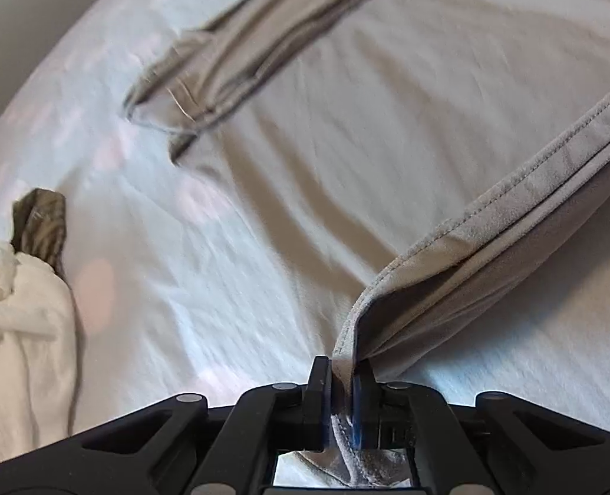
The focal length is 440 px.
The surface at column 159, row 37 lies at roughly 52.8 centimetres from the camera.
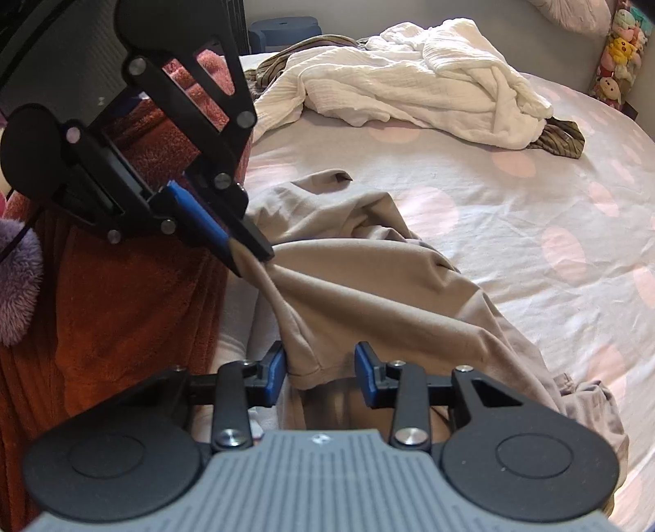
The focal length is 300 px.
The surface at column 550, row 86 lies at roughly 55.2 centimetres from the camera.
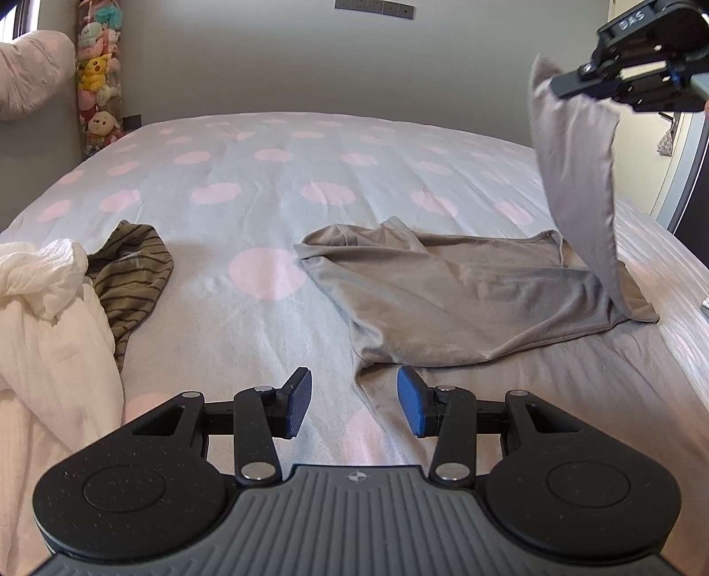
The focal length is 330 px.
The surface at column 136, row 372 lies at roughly 19.1 centimetres from the camera.
